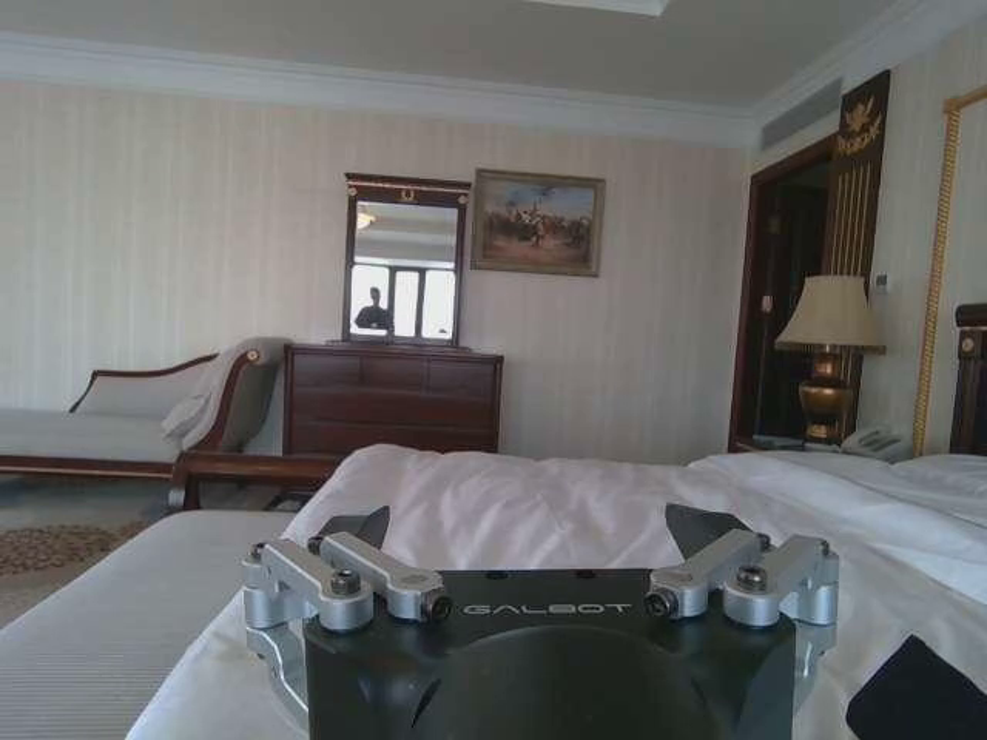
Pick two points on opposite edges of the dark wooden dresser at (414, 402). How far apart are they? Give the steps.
Real span ≈ 113.4 cm
Edge pixels: (286, 399), (498, 405)
Span in the image = sqrt((498 - 286)^2 + (405 - 399)^2) = 212 px
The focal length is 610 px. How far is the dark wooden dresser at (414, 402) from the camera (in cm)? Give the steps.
Distance = focal length * real span / span in the image = 610 * 113.4 / 212 = 326.3 cm
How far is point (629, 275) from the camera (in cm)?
386.8
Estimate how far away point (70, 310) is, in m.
3.540
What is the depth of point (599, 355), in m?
3.886
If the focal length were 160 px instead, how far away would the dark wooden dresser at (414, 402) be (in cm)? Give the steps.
Distance = focal length * real span / span in the image = 160 * 113.4 / 212 = 85.6 cm
